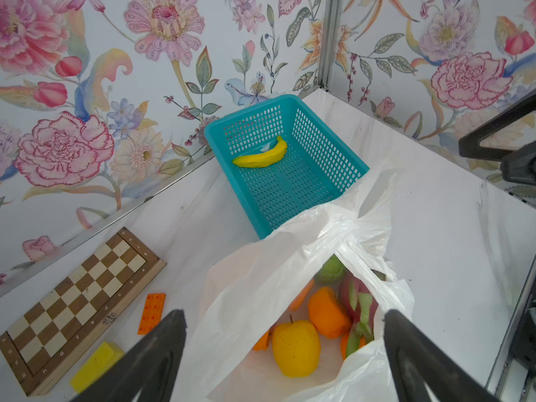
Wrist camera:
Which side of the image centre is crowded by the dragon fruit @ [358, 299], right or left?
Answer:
right
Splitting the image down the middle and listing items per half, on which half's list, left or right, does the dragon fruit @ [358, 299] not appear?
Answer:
left
